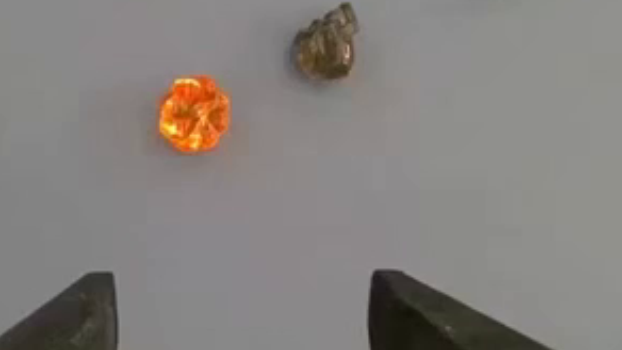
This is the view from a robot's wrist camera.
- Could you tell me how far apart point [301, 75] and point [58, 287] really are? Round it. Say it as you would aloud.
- Eleven centimetres
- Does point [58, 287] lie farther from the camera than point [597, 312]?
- No
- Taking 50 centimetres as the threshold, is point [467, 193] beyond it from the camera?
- No
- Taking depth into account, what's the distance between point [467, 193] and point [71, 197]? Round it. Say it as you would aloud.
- Fourteen centimetres
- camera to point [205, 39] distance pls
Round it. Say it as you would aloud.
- Twenty-two centimetres
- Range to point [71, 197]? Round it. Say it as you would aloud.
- Twenty centimetres
